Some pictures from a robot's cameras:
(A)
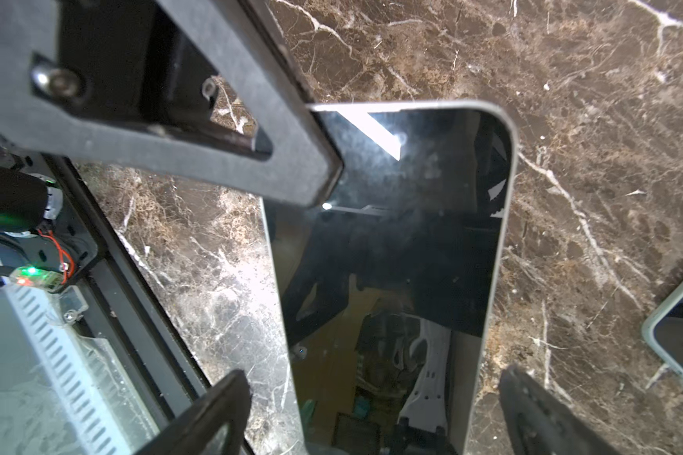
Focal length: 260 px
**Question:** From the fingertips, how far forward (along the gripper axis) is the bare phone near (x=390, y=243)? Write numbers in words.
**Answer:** Six millimetres

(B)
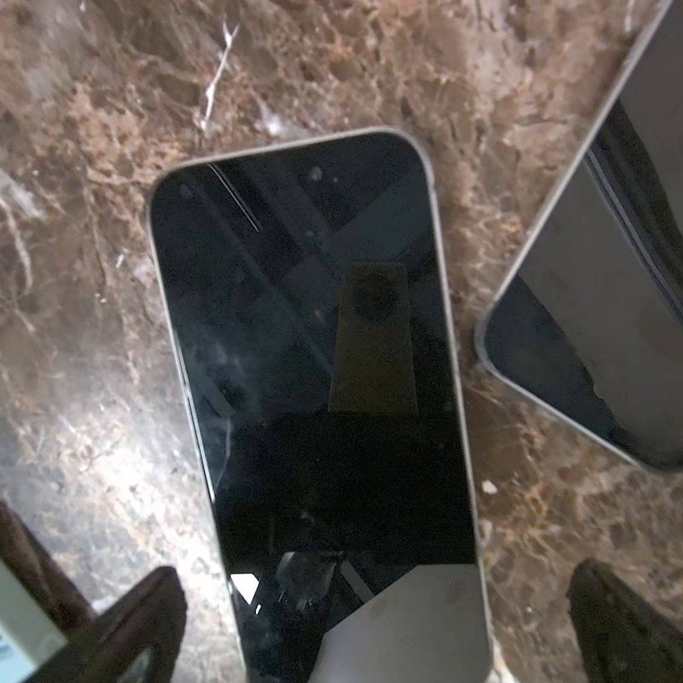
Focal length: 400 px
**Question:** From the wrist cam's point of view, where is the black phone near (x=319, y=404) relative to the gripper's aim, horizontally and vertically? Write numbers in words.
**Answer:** Fourteen millimetres left, twenty-nine millimetres up

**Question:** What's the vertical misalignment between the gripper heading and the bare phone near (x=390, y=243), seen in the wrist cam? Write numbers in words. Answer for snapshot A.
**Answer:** Fifty millimetres up

